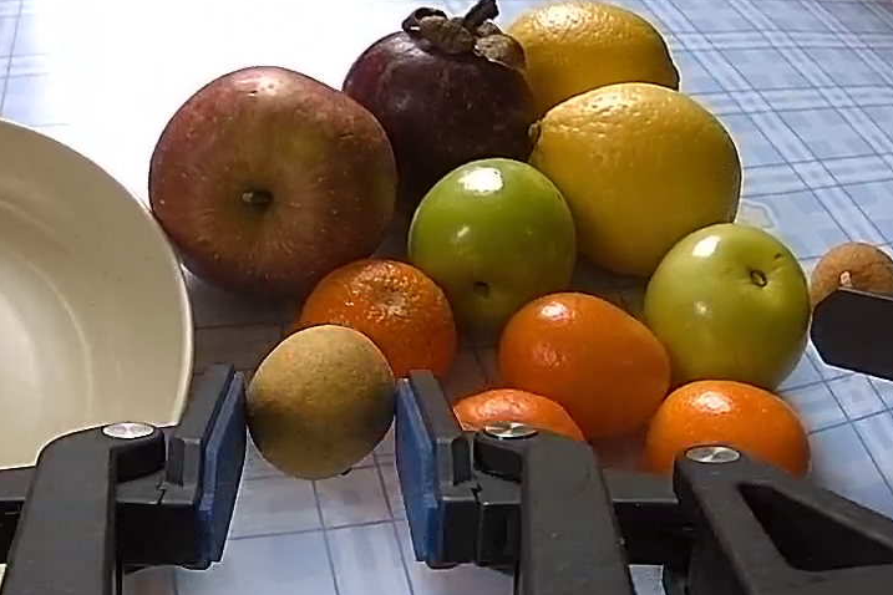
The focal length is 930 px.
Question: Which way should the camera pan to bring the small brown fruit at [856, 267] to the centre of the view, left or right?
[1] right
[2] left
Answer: [1] right

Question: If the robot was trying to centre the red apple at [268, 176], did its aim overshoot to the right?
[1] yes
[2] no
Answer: [1] yes

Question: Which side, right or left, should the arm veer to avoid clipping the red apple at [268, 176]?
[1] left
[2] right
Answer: [2] right

